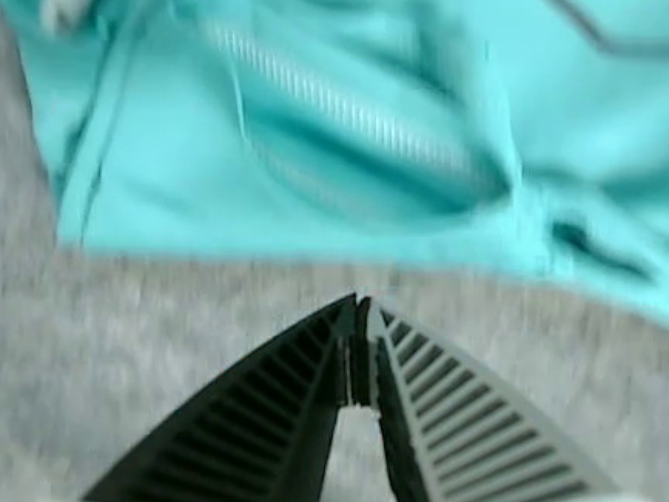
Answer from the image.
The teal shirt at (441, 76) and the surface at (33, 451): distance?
approx. 18.7 centimetres
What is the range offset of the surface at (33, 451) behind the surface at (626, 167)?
approx. 6.3 centimetres
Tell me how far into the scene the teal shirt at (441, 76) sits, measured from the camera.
approx. 18.2 centimetres
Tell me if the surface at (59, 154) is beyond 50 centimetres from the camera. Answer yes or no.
no
